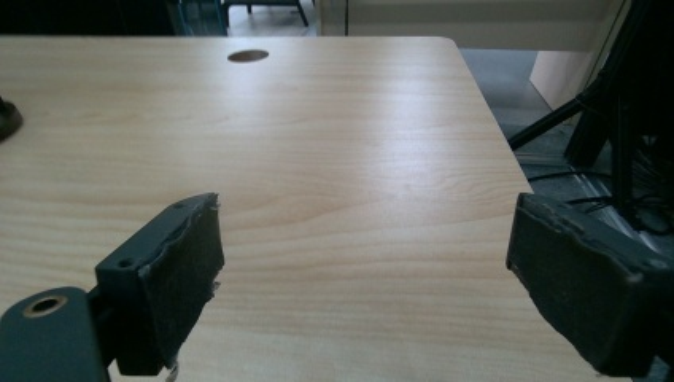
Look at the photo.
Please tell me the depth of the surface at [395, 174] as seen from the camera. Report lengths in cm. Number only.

21.9

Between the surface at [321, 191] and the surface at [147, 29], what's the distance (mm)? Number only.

1575

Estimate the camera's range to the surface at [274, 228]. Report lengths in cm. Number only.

18.3

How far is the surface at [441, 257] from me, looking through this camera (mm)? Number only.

166

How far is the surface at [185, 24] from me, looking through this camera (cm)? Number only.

157.9

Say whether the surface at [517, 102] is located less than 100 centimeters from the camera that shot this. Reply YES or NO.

NO.

